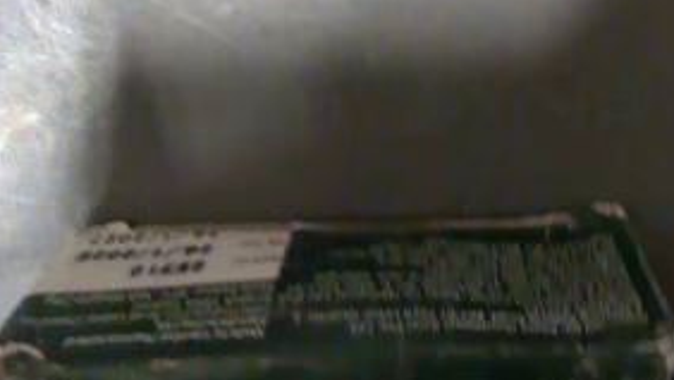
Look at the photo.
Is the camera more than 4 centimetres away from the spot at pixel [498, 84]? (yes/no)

Yes.

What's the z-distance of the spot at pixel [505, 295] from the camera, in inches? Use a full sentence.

The spot at pixel [505, 295] sits 3.0 inches from the camera.

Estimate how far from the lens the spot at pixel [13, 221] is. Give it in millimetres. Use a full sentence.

Looking through the camera, the spot at pixel [13, 221] is about 97 millimetres away.

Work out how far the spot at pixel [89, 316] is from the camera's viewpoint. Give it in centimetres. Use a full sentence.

The spot at pixel [89, 316] is at a depth of 8.1 centimetres.

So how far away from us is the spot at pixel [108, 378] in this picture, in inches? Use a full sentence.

The range from the camera to the spot at pixel [108, 378] is 3.0 inches.

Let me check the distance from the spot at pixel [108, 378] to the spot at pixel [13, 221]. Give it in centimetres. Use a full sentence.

The spot at pixel [13, 221] lies at a distance from the spot at pixel [108, 378] of about 3.1 centimetres.

